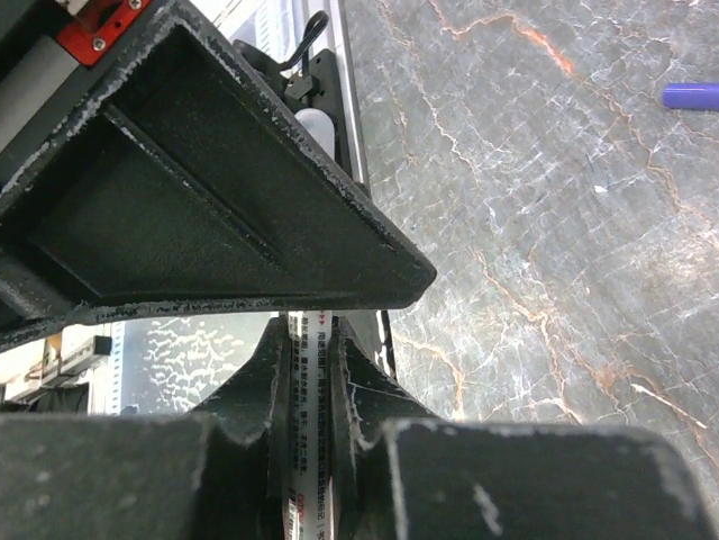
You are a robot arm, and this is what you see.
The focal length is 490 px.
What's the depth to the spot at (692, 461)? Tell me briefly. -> Looks like 23.8 centimeters.
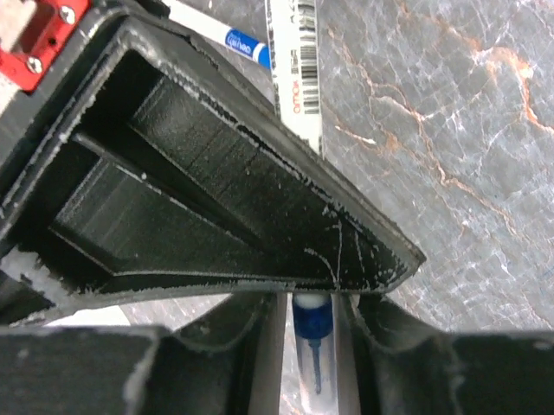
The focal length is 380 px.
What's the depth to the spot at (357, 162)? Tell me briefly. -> Looks like 28.6 centimeters.
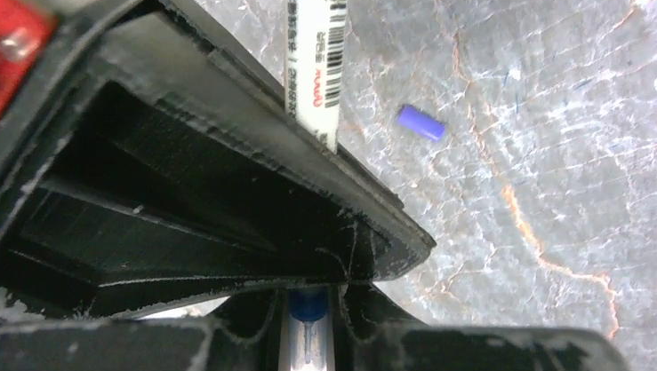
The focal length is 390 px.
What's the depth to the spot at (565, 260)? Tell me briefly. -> Looks like 28.7 centimeters.
